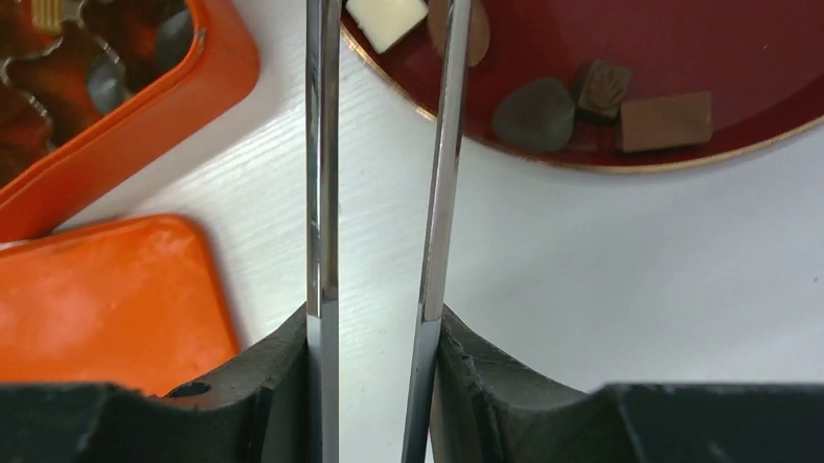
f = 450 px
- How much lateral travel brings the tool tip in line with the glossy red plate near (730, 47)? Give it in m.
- right 0.158 meters
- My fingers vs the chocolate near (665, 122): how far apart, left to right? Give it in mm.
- right 125 millimeters
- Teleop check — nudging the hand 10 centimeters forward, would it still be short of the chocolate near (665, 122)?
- no
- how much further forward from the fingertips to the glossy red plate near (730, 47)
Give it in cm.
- 11.5 centimeters
